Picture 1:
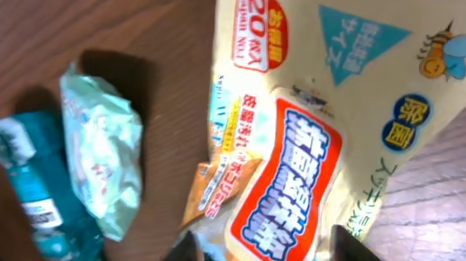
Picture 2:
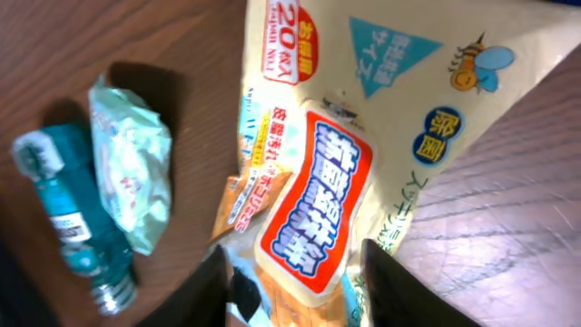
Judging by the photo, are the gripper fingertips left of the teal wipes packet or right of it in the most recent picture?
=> right
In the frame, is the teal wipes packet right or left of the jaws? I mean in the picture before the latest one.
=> left
